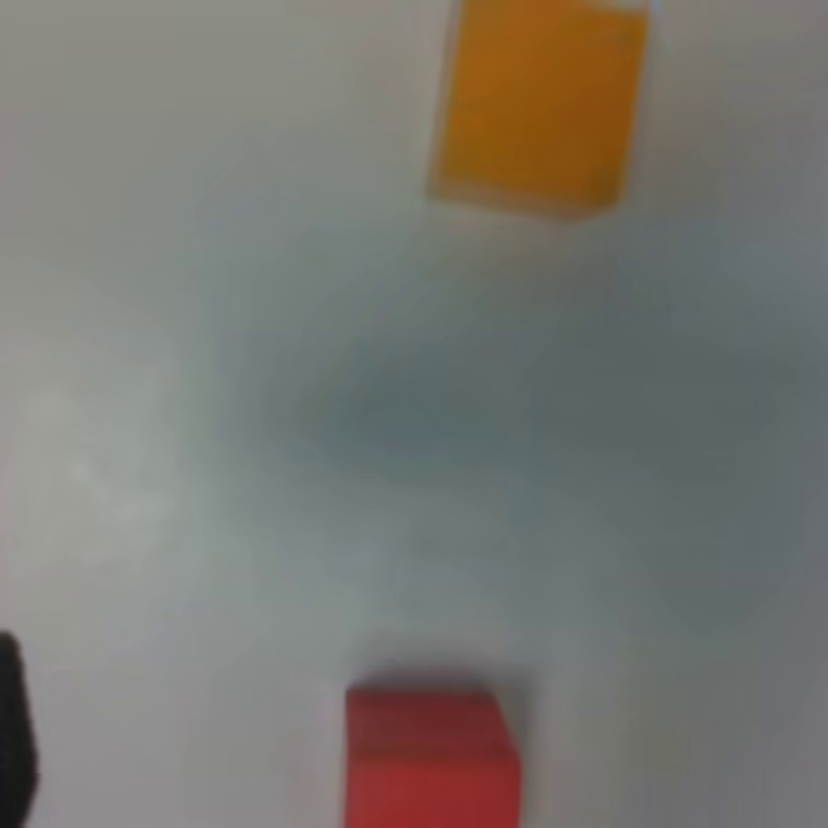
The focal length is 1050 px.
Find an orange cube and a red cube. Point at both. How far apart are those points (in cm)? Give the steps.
Orange cube: at (542, 104), depth ≈ 22.3 cm
Red cube: at (430, 759), depth ≈ 23.5 cm
Offset in the image plane ≈ 14.4 cm
Depth offset = 23.5 - 22.3 = 1.2 cm
Straight-line distance = √(offset in the image plane² + depth offset²) = √(14.4² + 1.2²) = 14.4 cm
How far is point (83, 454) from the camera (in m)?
0.259
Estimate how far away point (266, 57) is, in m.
0.258
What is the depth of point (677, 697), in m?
0.274
